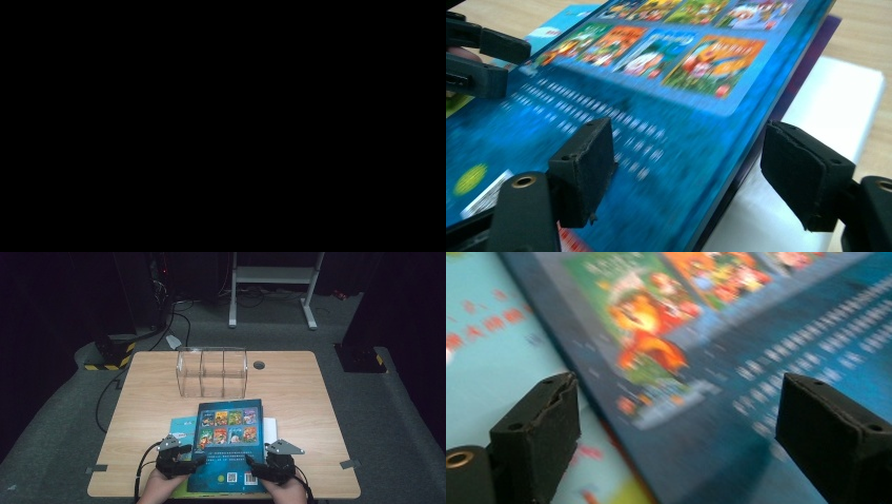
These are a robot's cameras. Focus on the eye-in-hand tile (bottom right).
the point at (x=888, y=329) vs the point at (x=842, y=449) closest = The point at (x=842, y=449).
3D distance between the point at (x=795, y=403) and the point at (x=574, y=460) = 7 cm.
deeper object, the point at (x=795, y=403) vs the point at (x=639, y=278) = The point at (x=639, y=278).
camera distance difference the point at (x=733, y=329) vs the point at (x=574, y=460) = 4 cm.
